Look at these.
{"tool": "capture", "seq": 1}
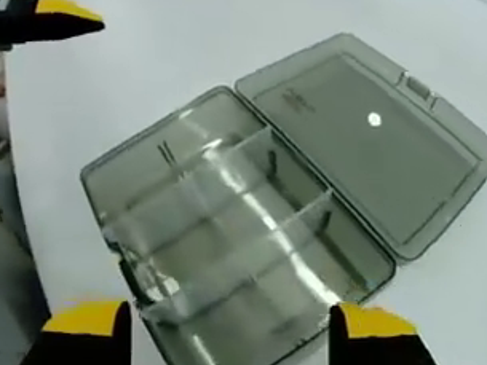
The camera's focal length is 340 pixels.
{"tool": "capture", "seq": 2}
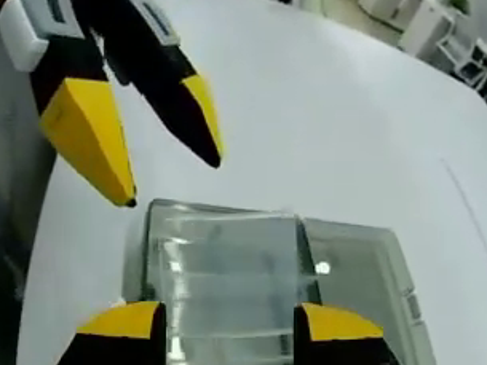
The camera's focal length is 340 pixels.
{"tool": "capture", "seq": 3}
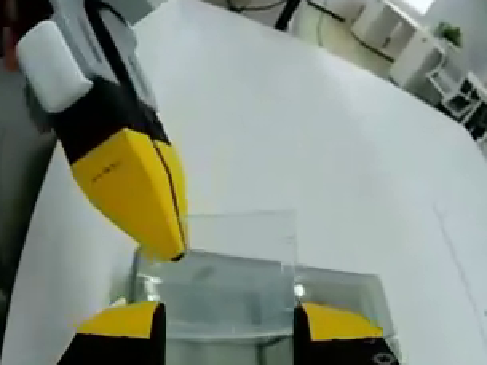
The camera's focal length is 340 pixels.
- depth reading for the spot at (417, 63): 325 cm
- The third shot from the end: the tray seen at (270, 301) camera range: 19 cm
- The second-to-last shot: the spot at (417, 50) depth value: 318 cm
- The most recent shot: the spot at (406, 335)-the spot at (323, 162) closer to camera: the spot at (406, 335)
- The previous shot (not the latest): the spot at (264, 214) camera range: 25 cm
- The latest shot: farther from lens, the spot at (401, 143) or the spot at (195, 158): the spot at (401, 143)
